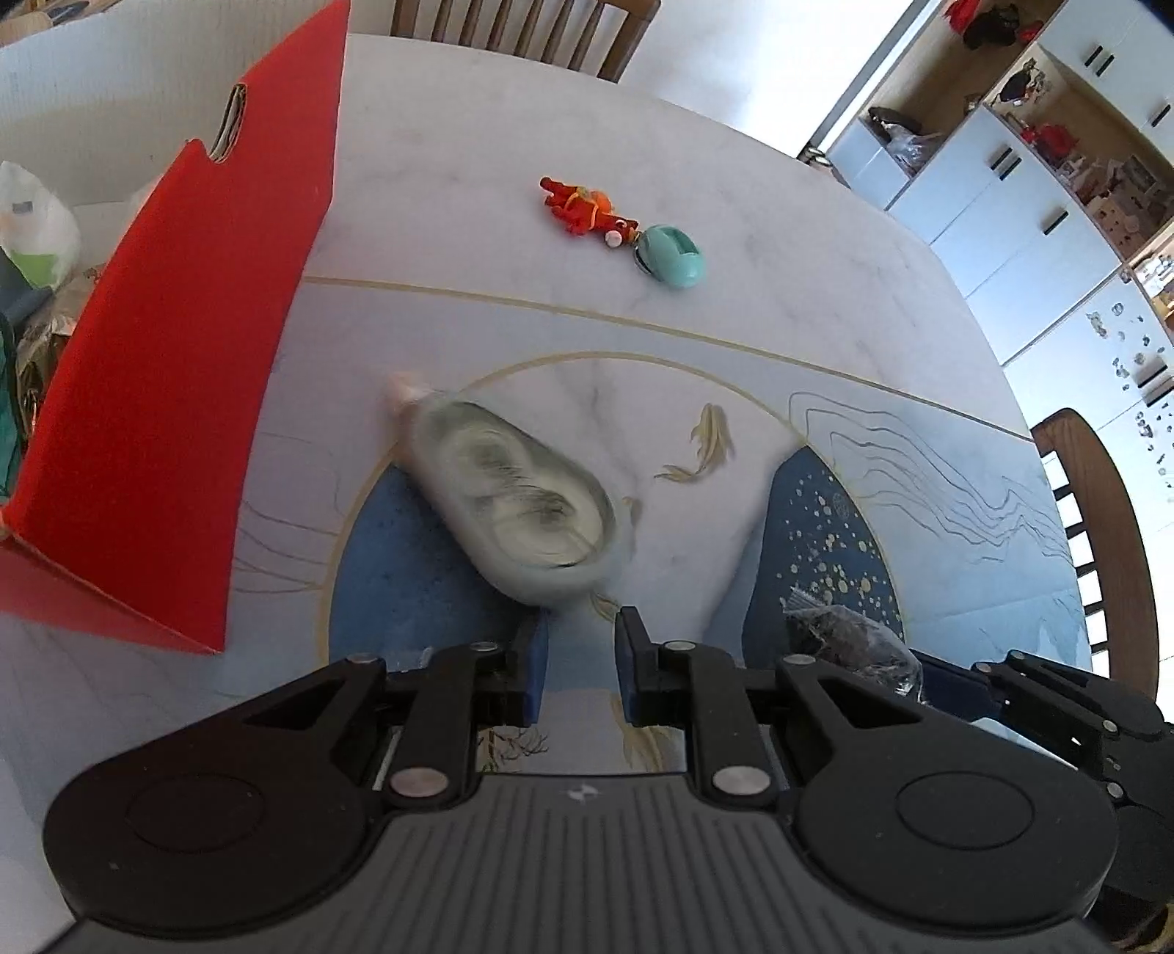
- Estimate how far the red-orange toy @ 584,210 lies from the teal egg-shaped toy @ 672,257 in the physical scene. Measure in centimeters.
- roughly 5.2 cm
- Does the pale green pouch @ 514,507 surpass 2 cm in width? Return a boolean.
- True
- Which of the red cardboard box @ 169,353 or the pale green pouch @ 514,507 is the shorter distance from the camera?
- The nearer one is the red cardboard box.
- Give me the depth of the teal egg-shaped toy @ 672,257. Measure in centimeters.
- 25.2 cm.
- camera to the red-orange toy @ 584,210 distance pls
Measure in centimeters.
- It's 25.6 cm away.
